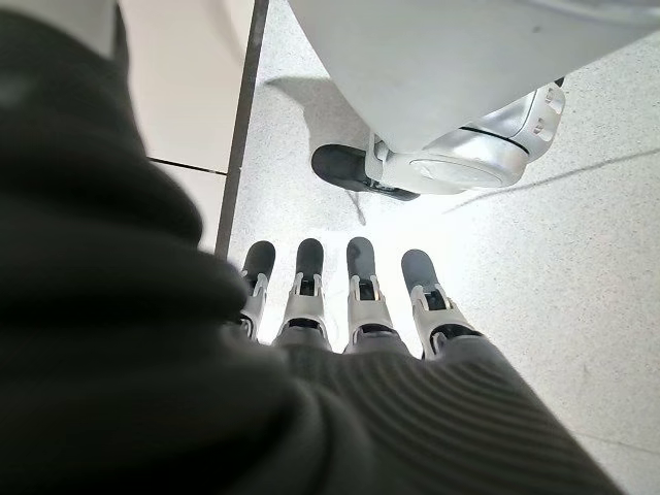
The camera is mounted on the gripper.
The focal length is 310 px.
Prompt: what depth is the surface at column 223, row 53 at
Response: 39.6 cm

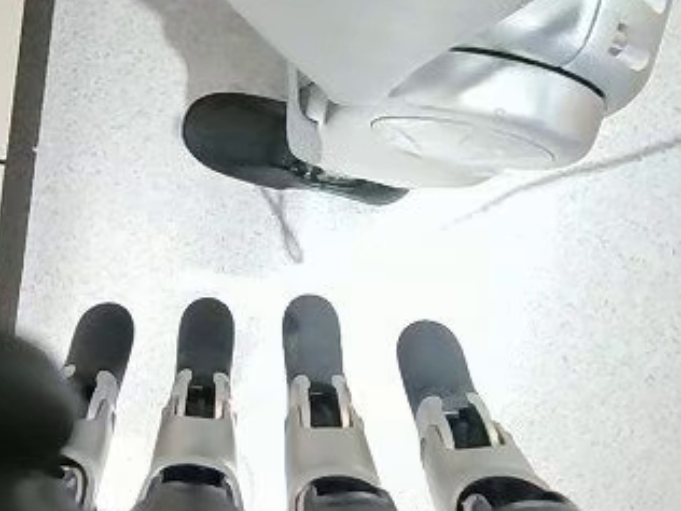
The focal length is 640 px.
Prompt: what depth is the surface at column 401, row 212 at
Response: 54.7 cm

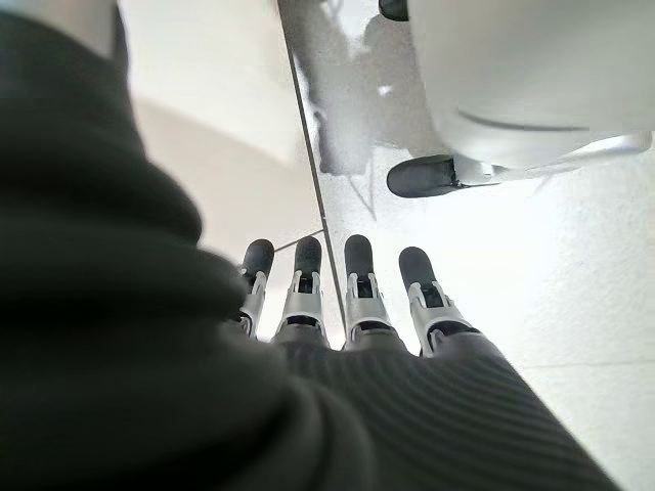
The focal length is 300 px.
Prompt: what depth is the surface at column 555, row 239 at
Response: 48.2 cm

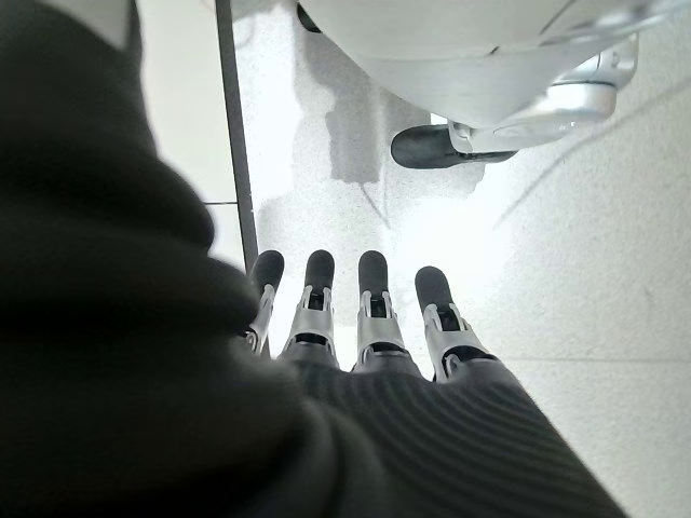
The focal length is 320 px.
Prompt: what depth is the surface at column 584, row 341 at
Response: 51.1 cm

